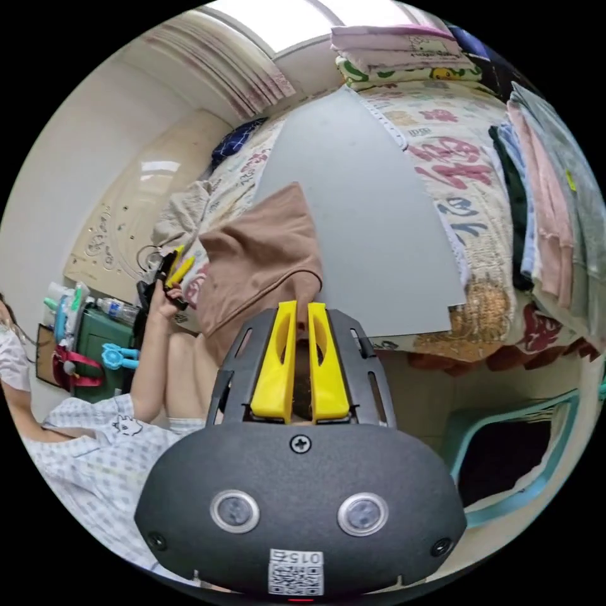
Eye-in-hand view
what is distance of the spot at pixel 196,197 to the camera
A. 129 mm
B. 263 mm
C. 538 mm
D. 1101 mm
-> D
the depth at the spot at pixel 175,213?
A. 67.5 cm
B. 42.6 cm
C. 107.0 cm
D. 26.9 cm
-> C
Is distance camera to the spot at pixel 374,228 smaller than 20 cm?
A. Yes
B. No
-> B
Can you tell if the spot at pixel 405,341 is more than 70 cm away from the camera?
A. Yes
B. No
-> B
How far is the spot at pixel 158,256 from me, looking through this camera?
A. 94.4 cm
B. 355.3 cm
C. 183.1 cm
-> A
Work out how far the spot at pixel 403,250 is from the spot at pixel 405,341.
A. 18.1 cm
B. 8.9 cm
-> A
